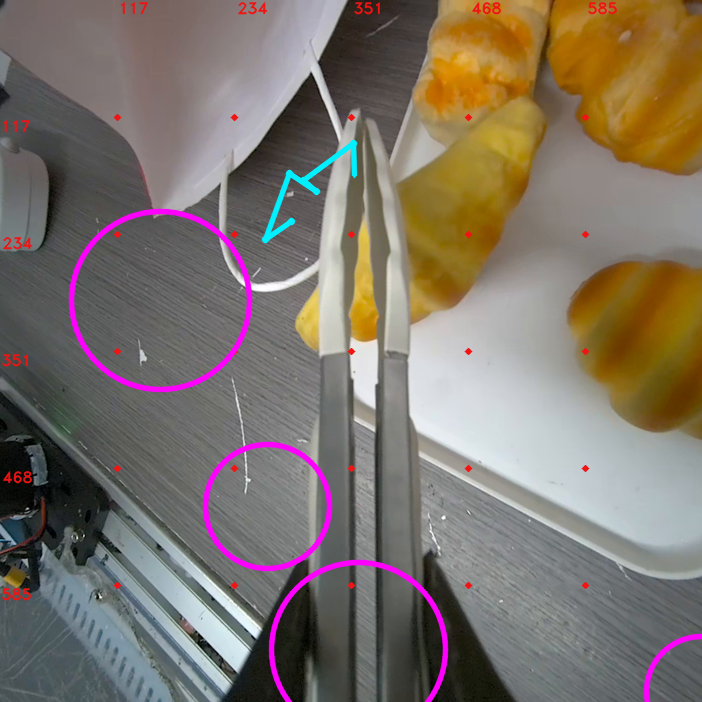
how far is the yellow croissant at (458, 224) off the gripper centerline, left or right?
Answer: Right 41 mm.
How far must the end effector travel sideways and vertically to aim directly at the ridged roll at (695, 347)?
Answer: Right 124 mm, up 24 mm.
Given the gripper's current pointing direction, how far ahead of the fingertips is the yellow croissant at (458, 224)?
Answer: 113 mm.
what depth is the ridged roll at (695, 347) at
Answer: 146 mm.
